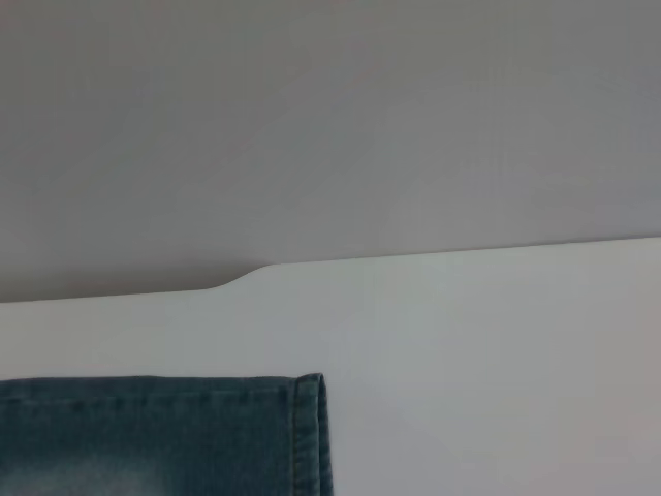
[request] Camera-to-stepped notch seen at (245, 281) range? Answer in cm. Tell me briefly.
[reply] 53.9 centimeters, roughly.
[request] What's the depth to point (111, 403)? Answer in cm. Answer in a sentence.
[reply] I'd estimate 46.4 centimeters.
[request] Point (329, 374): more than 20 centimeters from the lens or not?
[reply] yes
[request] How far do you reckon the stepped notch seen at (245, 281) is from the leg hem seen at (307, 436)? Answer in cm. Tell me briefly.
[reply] About 16.6 centimeters.
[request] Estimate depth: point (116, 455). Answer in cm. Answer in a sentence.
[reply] The camera is 43.3 centimeters from point (116, 455).
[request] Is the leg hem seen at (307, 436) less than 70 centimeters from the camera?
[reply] yes
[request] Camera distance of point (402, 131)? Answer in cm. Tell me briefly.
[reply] Roughly 41.9 centimeters from the viewpoint.
